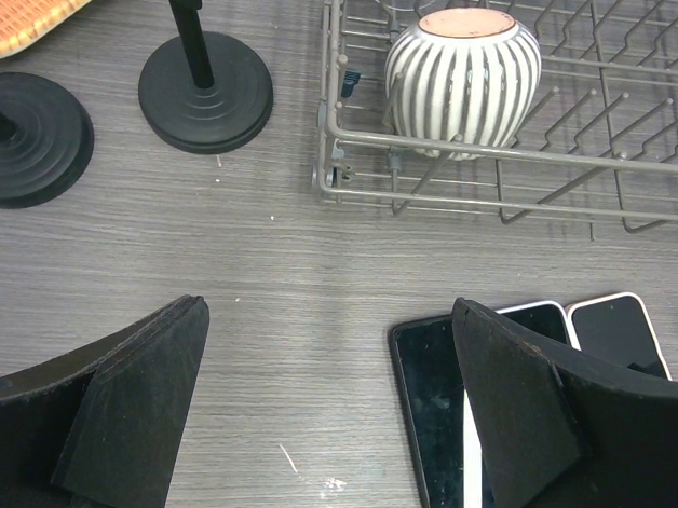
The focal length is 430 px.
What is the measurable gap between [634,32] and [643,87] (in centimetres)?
5.9

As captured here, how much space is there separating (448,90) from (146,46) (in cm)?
27.8

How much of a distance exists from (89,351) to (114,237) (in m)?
0.271

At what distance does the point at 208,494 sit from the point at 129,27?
1.289ft

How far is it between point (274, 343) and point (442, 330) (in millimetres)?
133

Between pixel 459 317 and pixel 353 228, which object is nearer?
pixel 459 317

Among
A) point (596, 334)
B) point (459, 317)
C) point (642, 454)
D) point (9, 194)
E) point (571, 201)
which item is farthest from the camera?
point (571, 201)

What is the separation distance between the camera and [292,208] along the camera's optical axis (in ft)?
1.168

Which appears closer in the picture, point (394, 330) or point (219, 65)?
point (394, 330)

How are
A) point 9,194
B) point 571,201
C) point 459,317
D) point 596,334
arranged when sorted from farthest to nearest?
point 571,201, point 596,334, point 9,194, point 459,317

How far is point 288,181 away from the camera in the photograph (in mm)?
361

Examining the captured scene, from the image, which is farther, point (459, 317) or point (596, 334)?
point (596, 334)

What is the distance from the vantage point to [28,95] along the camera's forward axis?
1.090 feet

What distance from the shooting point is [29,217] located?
0.328 meters

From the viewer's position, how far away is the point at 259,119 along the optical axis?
0.356m

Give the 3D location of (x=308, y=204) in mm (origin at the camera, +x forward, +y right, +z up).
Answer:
(359, -26, 42)

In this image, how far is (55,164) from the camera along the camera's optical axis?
0.324 m

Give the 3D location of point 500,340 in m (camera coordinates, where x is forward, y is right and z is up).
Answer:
(0.107, 0.041, -0.022)

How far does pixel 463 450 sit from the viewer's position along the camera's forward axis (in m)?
0.319

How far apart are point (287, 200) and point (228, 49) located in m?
0.142

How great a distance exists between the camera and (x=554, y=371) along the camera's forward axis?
0.269 feet

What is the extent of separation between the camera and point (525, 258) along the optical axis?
372 mm

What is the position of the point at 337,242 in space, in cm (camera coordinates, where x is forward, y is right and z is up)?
(35.5, -0.1, 1.0)
